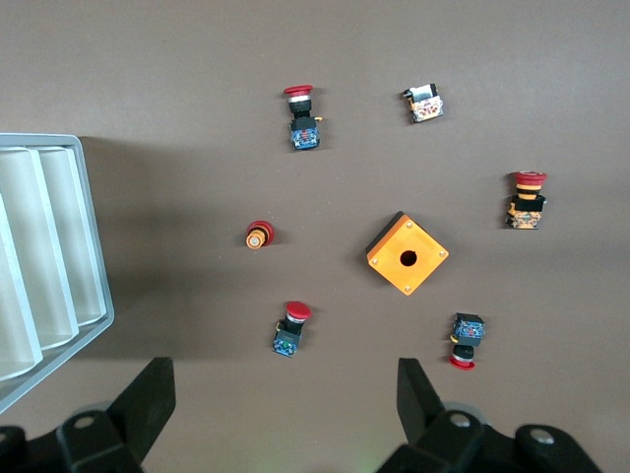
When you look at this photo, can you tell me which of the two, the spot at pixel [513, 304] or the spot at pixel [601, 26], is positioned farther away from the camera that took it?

From the camera's viewpoint, the farther of the spot at pixel [513, 304] and the spot at pixel [601, 26] is the spot at pixel [513, 304].

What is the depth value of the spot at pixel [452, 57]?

The camera is separated from the spot at pixel [452, 57] by 481 millimeters.

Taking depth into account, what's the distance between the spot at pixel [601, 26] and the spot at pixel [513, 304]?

The spot at pixel [601, 26] and the spot at pixel [513, 304] sit about 376 millimeters from each other.

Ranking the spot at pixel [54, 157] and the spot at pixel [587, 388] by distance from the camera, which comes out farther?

Seen from the camera, of the spot at pixel [54, 157] and the spot at pixel [587, 388] the further one is the spot at pixel [587, 388].

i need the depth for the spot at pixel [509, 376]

The distance from the camera to the spot at pixel [509, 376] is 595 millimeters.

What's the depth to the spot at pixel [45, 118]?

In camera coordinates, the spot at pixel [45, 118] has a depth of 523 millimeters.

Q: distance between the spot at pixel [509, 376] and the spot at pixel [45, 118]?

The vector from the spot at pixel [509, 376] to the spot at pixel [45, 118] has a length of 782 millimeters.

